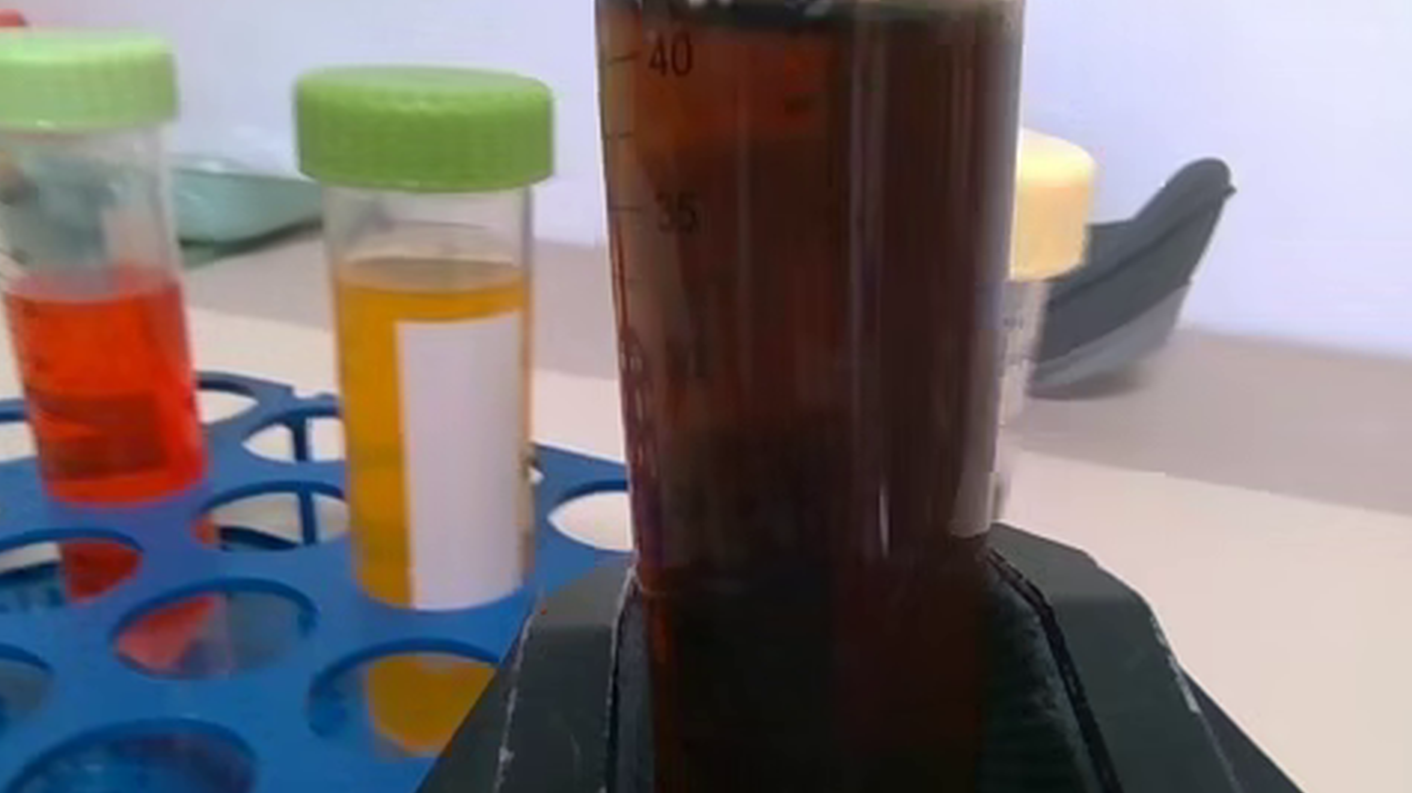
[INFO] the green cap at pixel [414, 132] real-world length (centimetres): 3.4
